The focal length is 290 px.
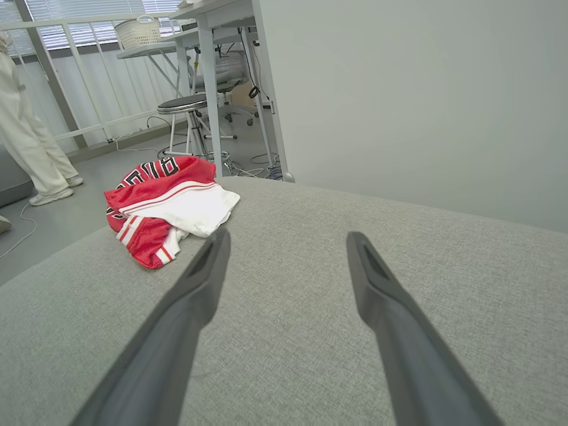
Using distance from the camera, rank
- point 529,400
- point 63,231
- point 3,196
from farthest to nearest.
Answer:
point 3,196, point 63,231, point 529,400

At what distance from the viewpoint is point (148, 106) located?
9.959 feet

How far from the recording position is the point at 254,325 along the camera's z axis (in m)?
0.25

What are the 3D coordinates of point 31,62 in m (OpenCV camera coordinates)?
(-2.131, -1.271, 2.302)

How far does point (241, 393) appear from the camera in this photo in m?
0.20

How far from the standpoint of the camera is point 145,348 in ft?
0.20

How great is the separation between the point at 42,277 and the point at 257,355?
36.4cm

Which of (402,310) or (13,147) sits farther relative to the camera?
(13,147)

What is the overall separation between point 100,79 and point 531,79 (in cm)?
324.8

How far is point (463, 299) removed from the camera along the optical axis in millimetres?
239

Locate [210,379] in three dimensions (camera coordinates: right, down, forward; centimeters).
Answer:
(-5.5, 12.6, 21.7)

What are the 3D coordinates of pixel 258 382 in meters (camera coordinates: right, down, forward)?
(-0.018, 0.122, 0.207)

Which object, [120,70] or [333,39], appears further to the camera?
[120,70]

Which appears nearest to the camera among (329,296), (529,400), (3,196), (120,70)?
(529,400)

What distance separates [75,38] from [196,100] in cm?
200.9

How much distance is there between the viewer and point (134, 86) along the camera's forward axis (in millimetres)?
2878

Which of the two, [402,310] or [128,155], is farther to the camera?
[128,155]

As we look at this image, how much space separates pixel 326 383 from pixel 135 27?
2.29 m

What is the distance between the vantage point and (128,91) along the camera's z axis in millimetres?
2852

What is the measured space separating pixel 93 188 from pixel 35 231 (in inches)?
21.70

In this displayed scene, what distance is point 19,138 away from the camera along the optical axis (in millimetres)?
1622

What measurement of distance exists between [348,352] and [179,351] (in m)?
0.18

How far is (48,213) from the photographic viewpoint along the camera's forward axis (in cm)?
180.8
